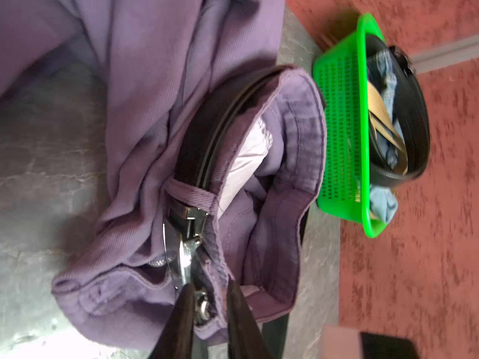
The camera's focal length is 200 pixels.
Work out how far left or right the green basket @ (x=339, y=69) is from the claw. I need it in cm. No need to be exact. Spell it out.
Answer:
Twenty-four centimetres right
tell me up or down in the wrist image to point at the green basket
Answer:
Up
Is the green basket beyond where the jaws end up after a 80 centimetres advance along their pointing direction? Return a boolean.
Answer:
False
